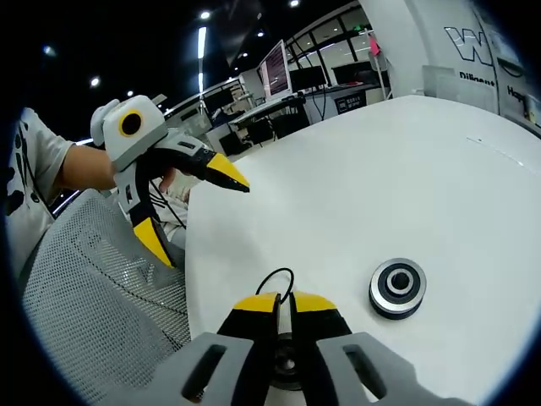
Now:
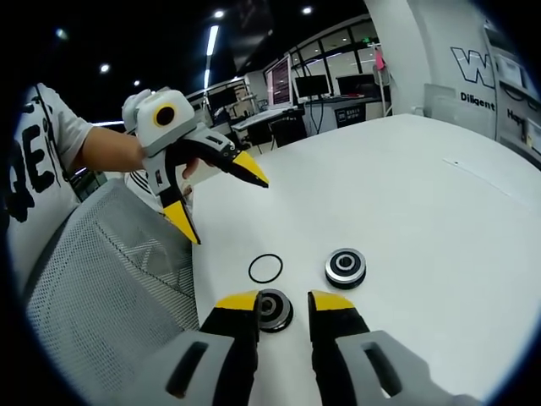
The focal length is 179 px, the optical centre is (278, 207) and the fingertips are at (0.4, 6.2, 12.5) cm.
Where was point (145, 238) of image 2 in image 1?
[131, 256]
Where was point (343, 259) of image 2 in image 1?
[397, 276]
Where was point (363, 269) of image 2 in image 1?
[422, 290]
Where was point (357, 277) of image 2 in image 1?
[414, 304]
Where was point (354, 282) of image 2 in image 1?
[409, 310]
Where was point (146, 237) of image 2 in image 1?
[132, 255]
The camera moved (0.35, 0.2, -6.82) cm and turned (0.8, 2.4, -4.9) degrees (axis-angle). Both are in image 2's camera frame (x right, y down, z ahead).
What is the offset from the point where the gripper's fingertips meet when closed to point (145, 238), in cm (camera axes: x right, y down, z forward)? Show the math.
Same point in image 1: (131, 256)
Lens distortion: too large to triangulate
Depth by eye ≈ 22.0 cm
Right of the camera ≈ -20.5 cm
Down from the camera ≈ 4.7 cm
Offset = (right, down, depth) - fingertips = (-20.5, 4.7, 22.0) - (0.4, 6.2, 12.5) = (-20.9, -1.5, 9.5) cm
If I closed now, would that point be between the fingertips? no
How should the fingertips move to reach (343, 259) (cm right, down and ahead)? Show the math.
Same point in image 1: (397, 276)
Lens distortion: too large to triangulate
Depth by eye ≈ 16.7 cm
Right of the camera ≈ 6.6 cm
Down from the camera ≈ 5.2 cm
Offset = (right, down, depth) - fingertips = (6.6, 5.2, 16.7) - (0.4, 6.2, 12.5) = (6.2, -1.0, 4.2) cm
If I closed now, would that point be between the fingertips? no
